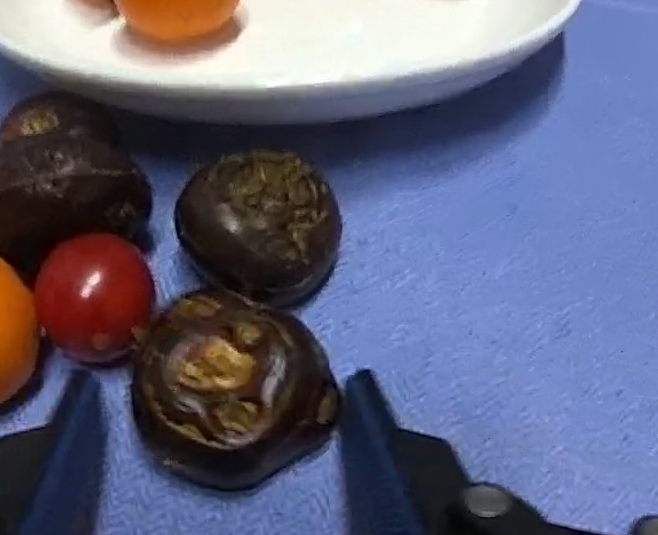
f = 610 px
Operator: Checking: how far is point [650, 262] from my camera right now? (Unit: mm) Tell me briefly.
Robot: Roughly 162 millimetres.
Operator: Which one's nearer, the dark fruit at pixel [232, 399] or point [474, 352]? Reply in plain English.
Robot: The dark fruit at pixel [232, 399], by the look of it.
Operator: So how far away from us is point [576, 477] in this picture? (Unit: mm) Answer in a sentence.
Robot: The camera is 125 millimetres from point [576, 477].
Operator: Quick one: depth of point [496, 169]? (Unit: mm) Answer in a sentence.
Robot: It's roughly 182 millimetres from the lens.
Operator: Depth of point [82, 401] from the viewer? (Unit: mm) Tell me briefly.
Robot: About 107 millimetres.
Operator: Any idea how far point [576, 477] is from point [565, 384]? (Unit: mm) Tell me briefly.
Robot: Just about 24 millimetres.
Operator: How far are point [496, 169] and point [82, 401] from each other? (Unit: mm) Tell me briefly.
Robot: Around 135 millimetres.
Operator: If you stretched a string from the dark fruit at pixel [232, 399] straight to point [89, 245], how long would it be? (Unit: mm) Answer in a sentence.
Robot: It's about 48 millimetres.
